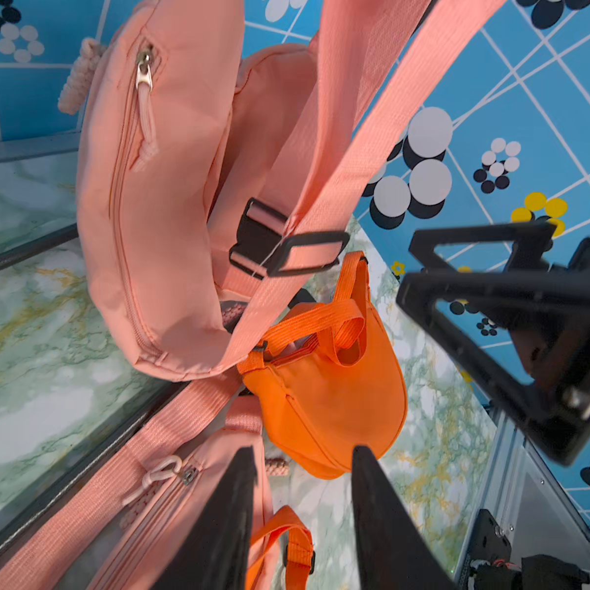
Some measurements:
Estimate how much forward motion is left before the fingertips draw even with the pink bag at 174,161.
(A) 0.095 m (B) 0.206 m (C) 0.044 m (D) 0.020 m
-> (B) 0.206 m
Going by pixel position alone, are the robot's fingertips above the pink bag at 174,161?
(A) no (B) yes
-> (A) no
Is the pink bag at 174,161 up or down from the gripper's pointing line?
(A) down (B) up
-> (B) up
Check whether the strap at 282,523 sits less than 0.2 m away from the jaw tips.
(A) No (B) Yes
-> (A) No
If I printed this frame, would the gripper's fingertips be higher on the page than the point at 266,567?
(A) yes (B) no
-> (A) yes
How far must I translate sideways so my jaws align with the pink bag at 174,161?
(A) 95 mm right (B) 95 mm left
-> (B) 95 mm left
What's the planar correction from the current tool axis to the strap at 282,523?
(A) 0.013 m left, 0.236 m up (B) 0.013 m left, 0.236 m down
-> (B) 0.013 m left, 0.236 m down
